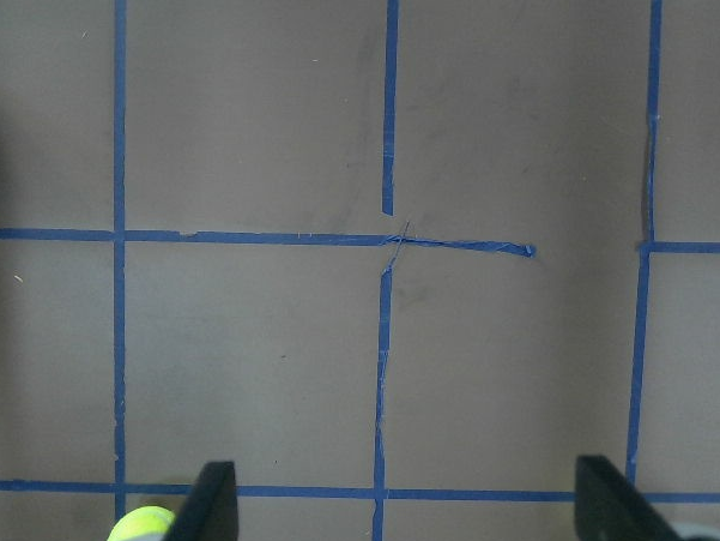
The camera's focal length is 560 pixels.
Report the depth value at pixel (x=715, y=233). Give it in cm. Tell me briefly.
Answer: Close to 50.8 cm.
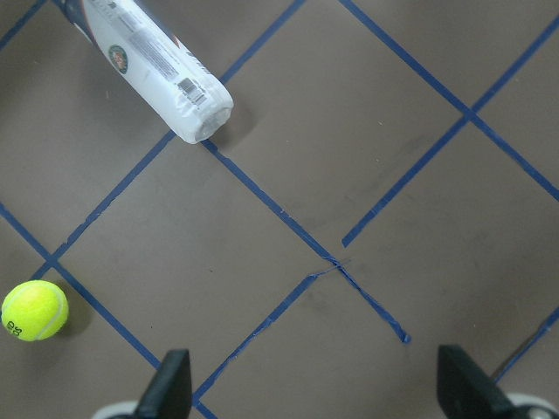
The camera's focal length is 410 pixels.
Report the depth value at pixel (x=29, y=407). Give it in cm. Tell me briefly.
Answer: Close to 50.4 cm.
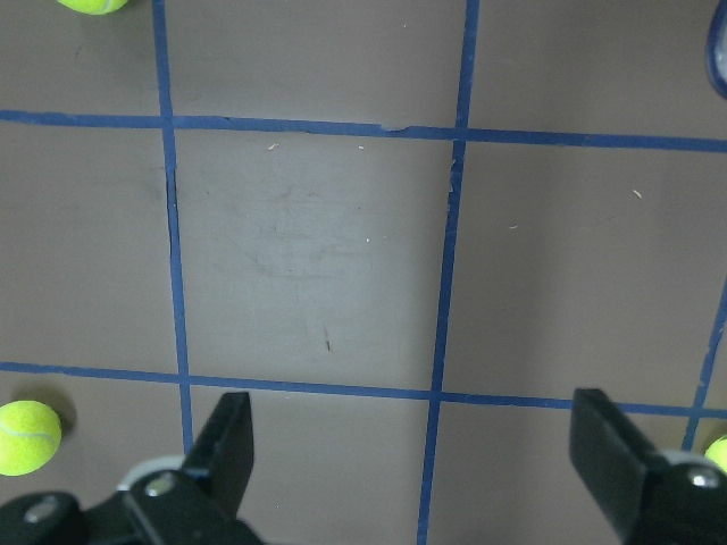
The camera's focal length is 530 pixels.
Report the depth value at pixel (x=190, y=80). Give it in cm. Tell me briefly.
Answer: Close to 42.3 cm.
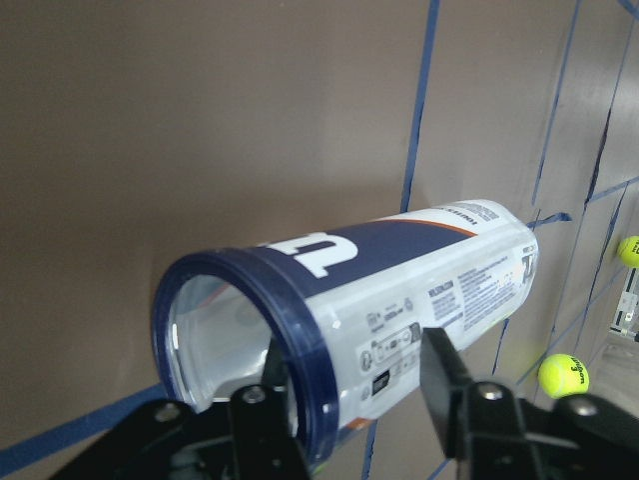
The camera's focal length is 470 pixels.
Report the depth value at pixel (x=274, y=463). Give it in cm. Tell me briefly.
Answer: Close to 8.0 cm.
